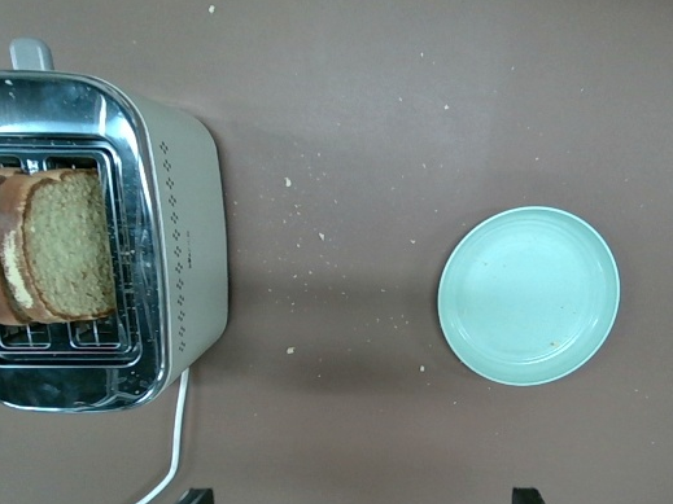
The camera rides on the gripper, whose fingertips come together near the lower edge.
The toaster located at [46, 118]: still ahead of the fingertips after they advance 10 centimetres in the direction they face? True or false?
True
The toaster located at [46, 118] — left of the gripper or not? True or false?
True
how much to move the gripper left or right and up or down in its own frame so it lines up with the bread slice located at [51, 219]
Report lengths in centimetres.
The sideways and vertical offset from the gripper's axis to the bread slice located at [51, 219] is 22.1 centimetres left and 10.7 centimetres up.
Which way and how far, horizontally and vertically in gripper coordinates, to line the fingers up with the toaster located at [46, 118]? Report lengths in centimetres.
The sideways and vertical offset from the gripper's axis to the toaster located at [46, 118] is 22.8 centimetres left and 17.5 centimetres up.
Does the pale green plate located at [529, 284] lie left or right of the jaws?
Easy: right.
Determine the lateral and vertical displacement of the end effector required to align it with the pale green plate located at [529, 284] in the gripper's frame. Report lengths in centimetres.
The in-plane displacement from the gripper axis to the pale green plate located at [529, 284] amounts to 15.7 centimetres right and 5.4 centimetres up.
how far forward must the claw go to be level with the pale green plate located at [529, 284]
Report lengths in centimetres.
Estimated 40.1 centimetres.
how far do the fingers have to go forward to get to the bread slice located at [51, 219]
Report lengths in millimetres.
Roughly 178 millimetres.
